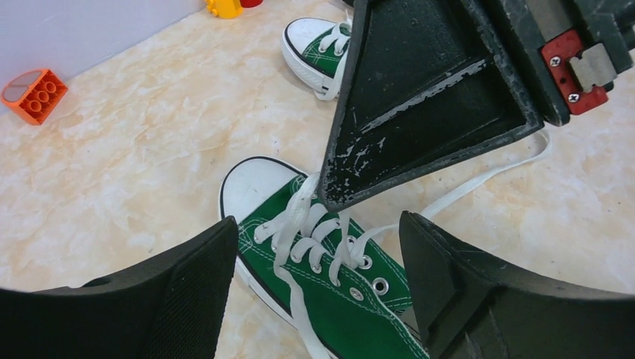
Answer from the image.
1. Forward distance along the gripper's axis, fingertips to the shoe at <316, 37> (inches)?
11 in.
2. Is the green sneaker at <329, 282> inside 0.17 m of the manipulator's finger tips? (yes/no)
Yes.
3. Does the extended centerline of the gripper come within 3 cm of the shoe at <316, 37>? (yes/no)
No.
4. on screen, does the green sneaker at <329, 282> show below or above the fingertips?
Below.
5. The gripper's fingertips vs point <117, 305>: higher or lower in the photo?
Higher.
